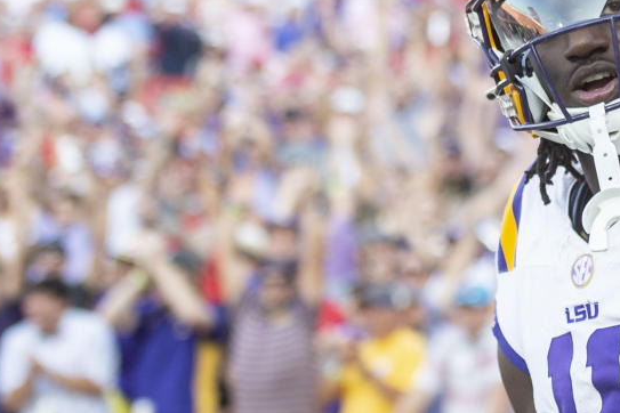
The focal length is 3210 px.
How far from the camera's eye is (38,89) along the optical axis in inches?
891

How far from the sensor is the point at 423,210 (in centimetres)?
1676

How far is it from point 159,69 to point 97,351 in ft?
32.3

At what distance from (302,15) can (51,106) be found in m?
4.82

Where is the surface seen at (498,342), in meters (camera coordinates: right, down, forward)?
(0.29, 0.21, 4.97)

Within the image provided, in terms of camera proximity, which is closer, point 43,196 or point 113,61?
point 43,196

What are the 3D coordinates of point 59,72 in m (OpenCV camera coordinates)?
(-1.81, -0.97, 23.31)

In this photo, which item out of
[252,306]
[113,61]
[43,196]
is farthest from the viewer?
[113,61]

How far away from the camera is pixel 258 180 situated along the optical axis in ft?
60.6

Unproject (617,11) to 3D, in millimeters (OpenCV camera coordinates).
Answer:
(420, -266, 4379)

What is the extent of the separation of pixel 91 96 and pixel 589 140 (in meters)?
17.4

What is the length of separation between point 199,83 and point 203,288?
672 centimetres

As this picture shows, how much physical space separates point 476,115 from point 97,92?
11.5ft

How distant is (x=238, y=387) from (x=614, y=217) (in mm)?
9577

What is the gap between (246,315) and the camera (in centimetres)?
1404

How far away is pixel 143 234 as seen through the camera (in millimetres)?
15358

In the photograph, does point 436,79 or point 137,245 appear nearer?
point 137,245

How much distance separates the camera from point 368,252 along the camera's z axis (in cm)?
1462

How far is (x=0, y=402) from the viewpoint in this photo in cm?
1457

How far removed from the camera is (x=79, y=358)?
46.3ft

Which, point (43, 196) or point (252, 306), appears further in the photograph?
point (43, 196)

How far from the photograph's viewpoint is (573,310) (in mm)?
4372

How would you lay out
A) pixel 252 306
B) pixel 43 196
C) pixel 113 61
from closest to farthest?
pixel 252 306, pixel 43 196, pixel 113 61
